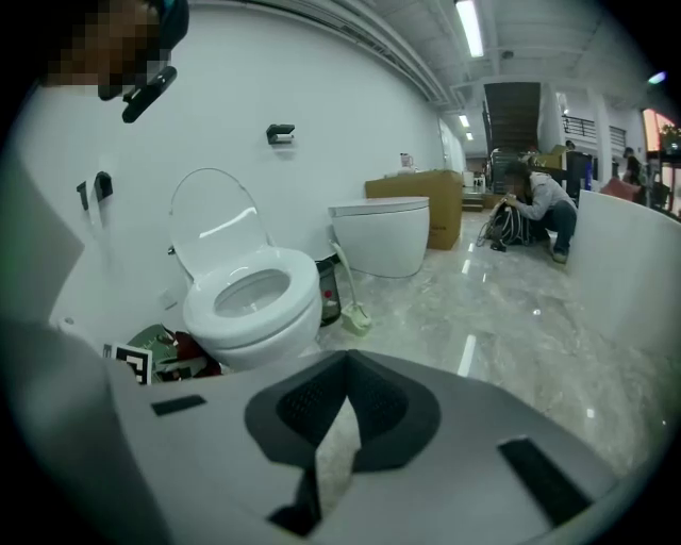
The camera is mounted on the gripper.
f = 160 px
1. Can you measure the point at 294,170 to the point at 414,211? (in mm) Digits only.
865
2. For this photo, is the point at 294,170 or the point at 366,406 closer to the camera?
point at 366,406
3. Depth to the point at 198,316, please. (in mm) Digits only.
256
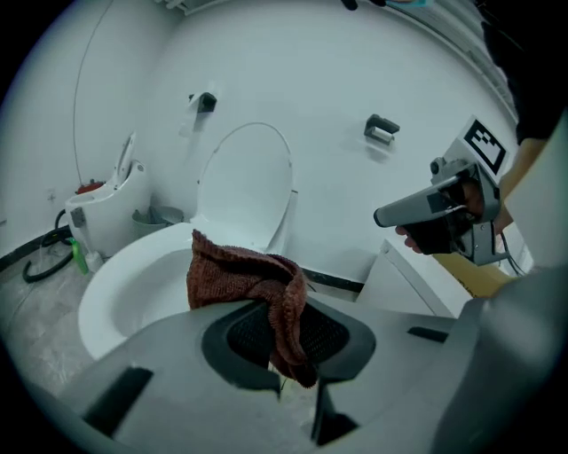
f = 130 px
4. Can you measure the point at 389,151 to the point at 264,190? (in mm) Digits only.
782
5. For this photo, is the point at 362,193 or the point at 264,190 closer to the camera?
point at 264,190
6. Depth to the point at 389,151, please. (in mm) Digits only.
612
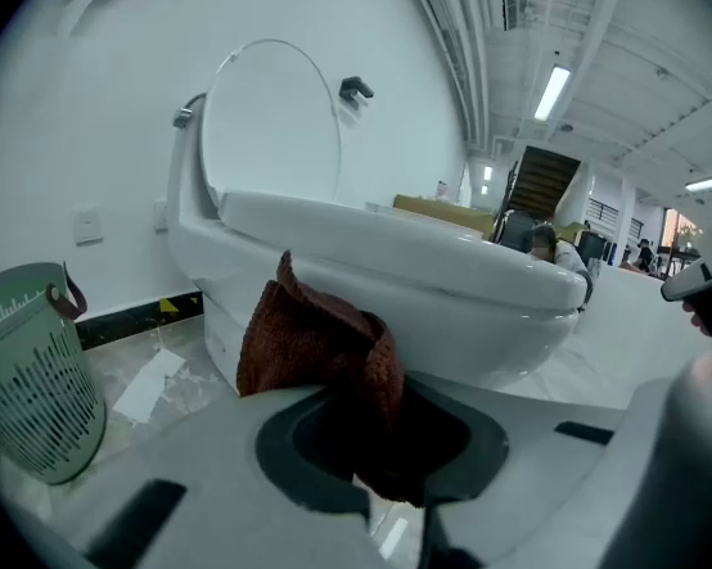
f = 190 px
7. Can you measure the point at 445,161 to the point at 530,129? (in mm) Digits only.
1937
8. For this photo, is the point at 491,339 or the point at 348,112 closer to the camera?
point at 491,339
9. Depth to the point at 530,129, please. (in mm) Digits only.
2040
